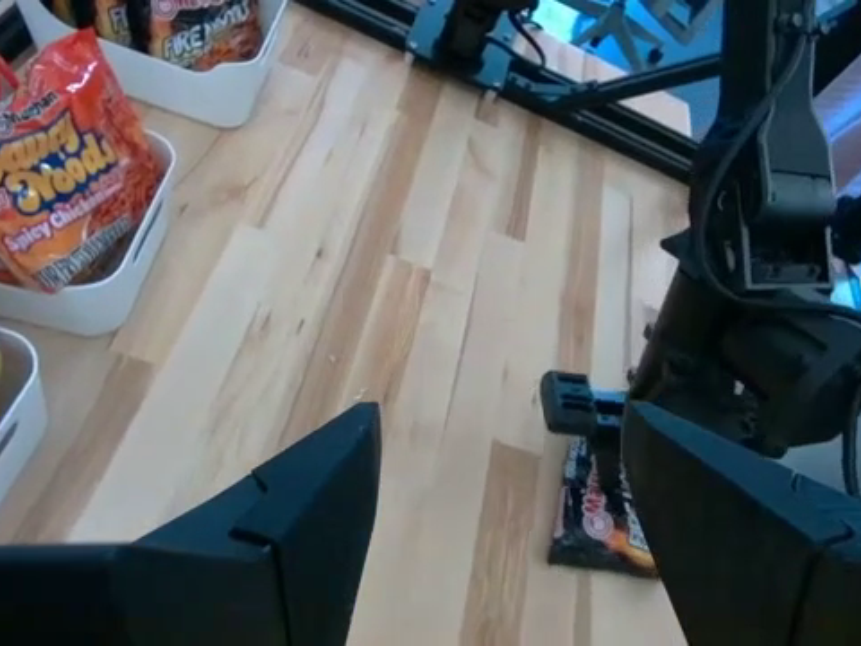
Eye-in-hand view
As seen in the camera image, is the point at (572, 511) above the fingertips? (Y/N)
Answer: N
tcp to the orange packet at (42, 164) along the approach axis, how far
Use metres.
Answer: 0.244 meters
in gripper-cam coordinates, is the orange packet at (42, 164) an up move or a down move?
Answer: up
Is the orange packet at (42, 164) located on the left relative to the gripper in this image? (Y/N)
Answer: Y
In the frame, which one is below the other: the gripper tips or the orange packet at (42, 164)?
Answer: the gripper tips
